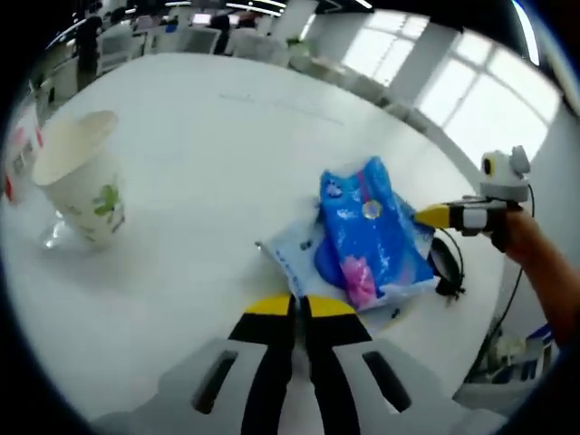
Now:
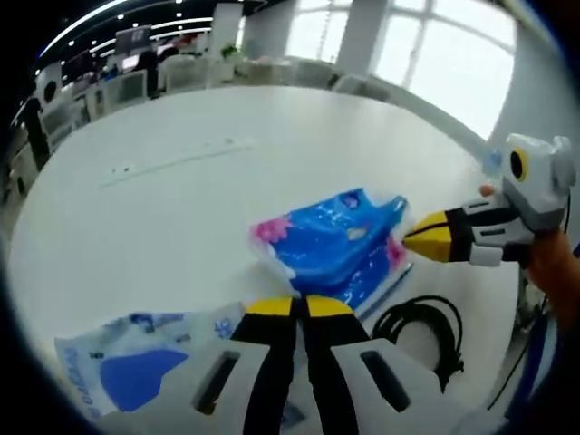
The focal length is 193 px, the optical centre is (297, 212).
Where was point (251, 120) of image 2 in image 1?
[335, 108]
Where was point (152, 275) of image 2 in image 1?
[296, 158]
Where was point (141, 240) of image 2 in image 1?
[282, 139]
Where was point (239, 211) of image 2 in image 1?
[346, 153]
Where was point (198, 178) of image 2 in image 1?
[314, 125]
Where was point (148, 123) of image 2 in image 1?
[247, 74]
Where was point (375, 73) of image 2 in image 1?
[420, 108]
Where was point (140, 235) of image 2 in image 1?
[279, 135]
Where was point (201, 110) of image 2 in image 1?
[293, 84]
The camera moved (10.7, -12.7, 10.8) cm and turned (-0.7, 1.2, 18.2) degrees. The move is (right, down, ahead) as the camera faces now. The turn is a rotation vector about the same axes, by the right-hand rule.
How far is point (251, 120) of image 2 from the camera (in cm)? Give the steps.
Match in image 1: (335, 108)
Lens distortion: too large to triangulate
Depth by eye ~ 40.3 cm
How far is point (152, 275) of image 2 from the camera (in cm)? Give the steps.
Match in image 1: (296, 158)
Lens distortion: too large to triangulate
Depth by eye ~ 13.5 cm
